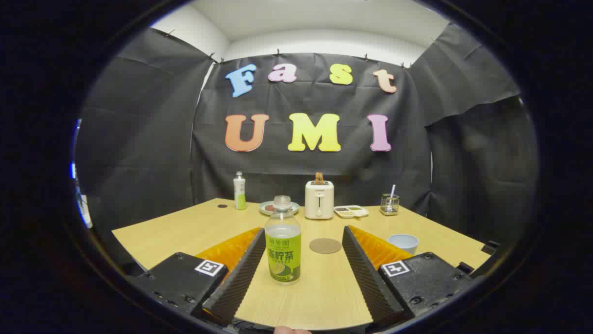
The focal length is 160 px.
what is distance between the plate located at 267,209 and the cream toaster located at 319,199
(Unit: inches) 10.1 inches
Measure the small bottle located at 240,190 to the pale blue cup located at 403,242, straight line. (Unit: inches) 27.1 inches
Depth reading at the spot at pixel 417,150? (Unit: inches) 35.2 inches
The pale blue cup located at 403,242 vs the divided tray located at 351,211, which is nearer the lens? The pale blue cup
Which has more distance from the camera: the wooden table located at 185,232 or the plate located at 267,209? The plate
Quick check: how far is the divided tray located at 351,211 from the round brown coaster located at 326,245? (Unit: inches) 13.2 inches
